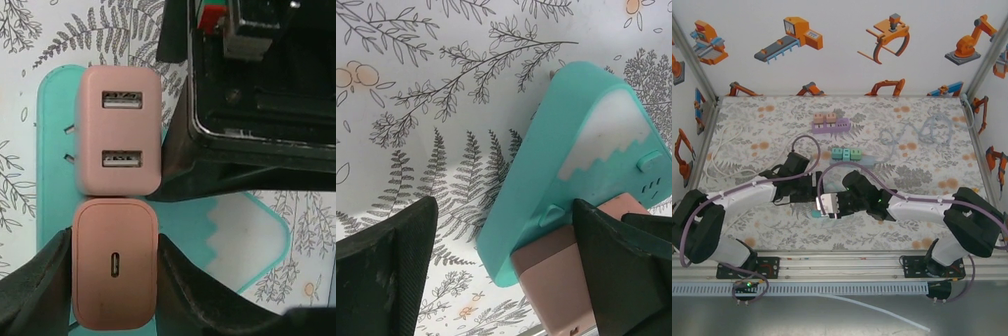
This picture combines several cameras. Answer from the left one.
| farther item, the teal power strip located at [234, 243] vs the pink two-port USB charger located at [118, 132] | The teal power strip |
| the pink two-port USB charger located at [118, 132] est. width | 0.03 m |
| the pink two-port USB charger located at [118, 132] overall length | 0.04 m |
